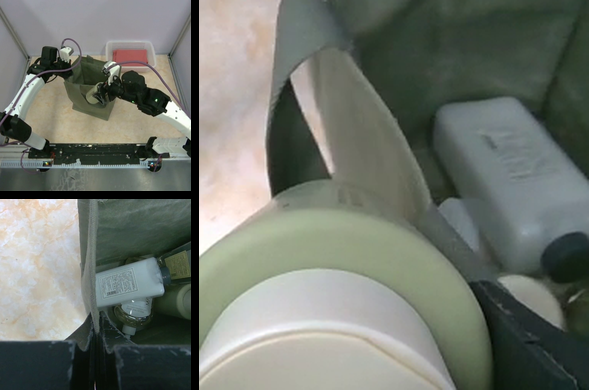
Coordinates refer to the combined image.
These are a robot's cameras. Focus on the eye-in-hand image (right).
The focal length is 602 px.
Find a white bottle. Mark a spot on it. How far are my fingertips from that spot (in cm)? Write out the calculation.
Where the fingertips would meet: pixel (329, 283), depth ≈ 14.9 cm
White bottle: pixel (521, 182), depth ≈ 41.8 cm
Forward = object depth - fingertip depth = 41.8 - 14.9 = 26.9 cm
Right of the fingertips ≈ 12.7 cm
Down from the fingertips ≈ -3.4 cm
Total distance = √(forward² + right² + down²) = √(26.9² + 12.7² + (-3.4)²) = 29.9 cm
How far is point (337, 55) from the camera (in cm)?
23.2
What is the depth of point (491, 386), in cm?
11.3
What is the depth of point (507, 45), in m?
0.426
